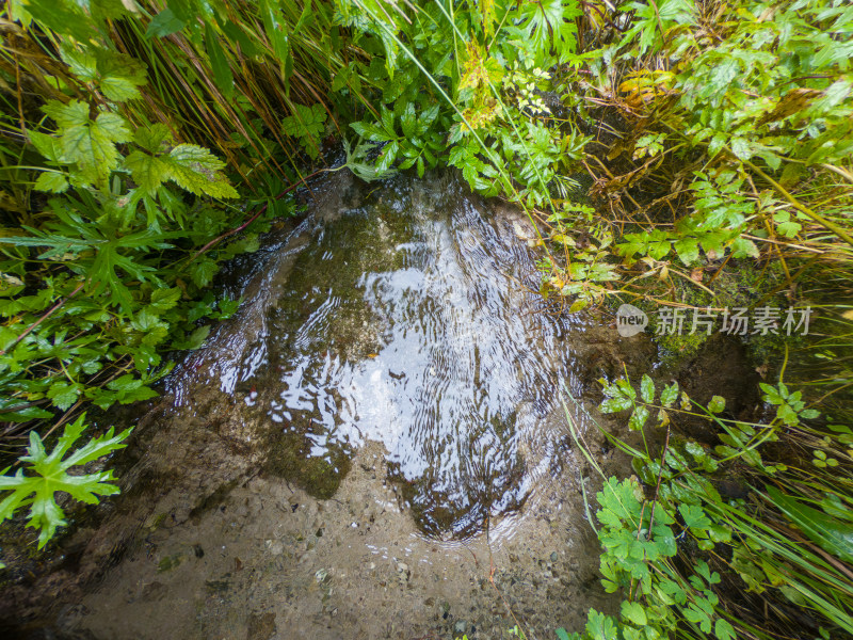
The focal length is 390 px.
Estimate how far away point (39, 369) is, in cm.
40.9
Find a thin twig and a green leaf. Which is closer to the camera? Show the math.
Thin twig: pixel (255, 216), depth ≈ 49.7 cm
Green leaf: pixel (197, 171), depth ≈ 35.7 cm
Compare the depths: 35.7 < 49.7
Answer: green leaf
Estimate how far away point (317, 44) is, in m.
0.419
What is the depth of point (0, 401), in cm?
38.9
